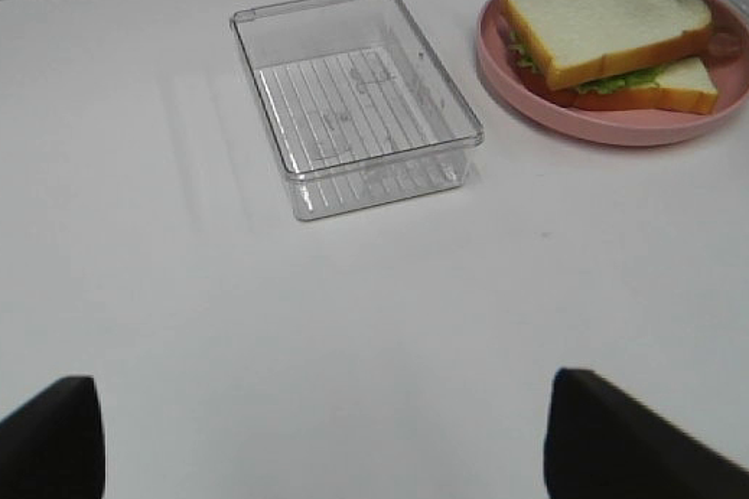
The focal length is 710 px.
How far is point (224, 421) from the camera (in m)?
0.381
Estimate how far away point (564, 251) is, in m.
0.453
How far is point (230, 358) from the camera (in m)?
0.406
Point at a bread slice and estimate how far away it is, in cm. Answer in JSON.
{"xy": [599, 25], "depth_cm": 52.2}
